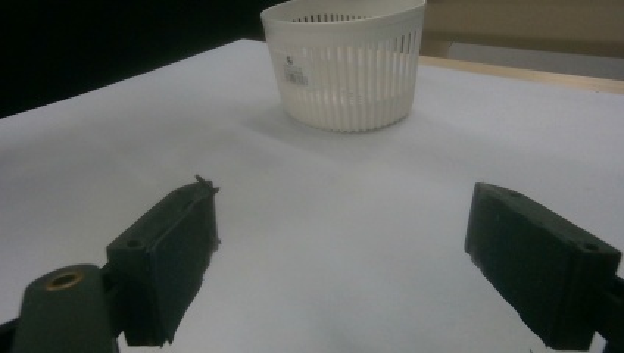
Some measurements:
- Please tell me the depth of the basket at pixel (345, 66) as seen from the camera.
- 26.6 centimetres
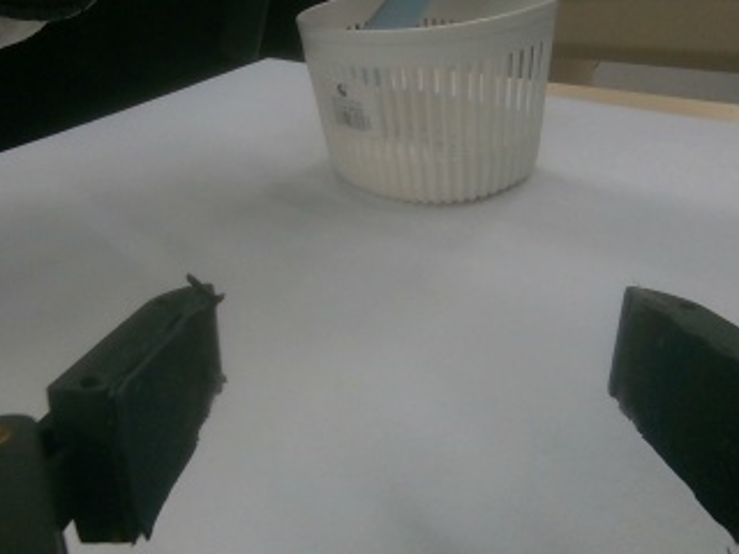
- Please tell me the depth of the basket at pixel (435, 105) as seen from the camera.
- 26.5 centimetres
